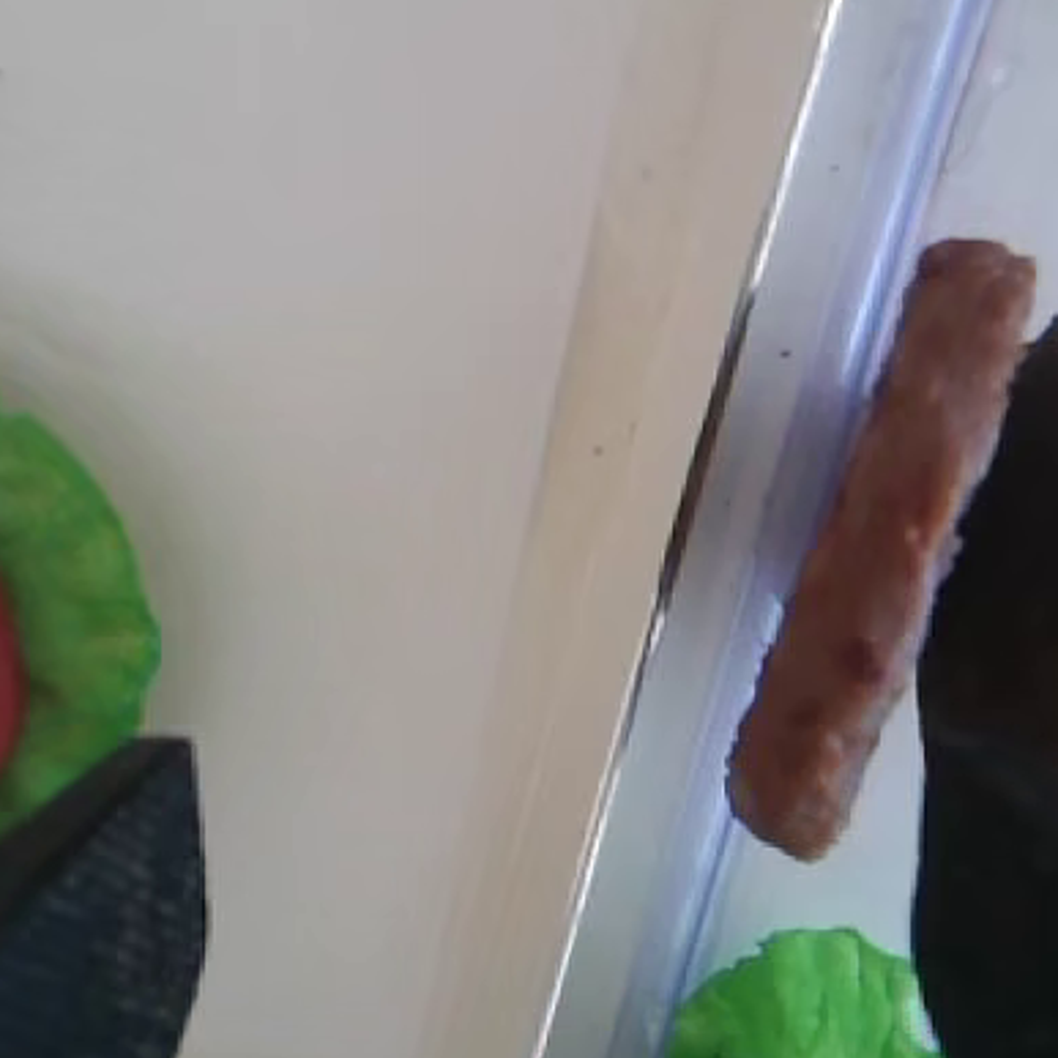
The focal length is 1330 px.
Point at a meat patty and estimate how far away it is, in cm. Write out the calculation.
Position in the image: (837, 662)
Endpoints: (770, 840), (1000, 246)
Span in pixels = sqrt((1000 - 770)^2 + (840 - 246)^2) = 637 px
Physical span: about 8.0 cm
Distance from the camera = focal length * physical span / span in pixels = 1330 * 8.0 / 637 = 16.7 cm
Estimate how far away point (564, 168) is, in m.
0.230
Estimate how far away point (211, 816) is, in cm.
25.4
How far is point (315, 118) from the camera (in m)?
0.228
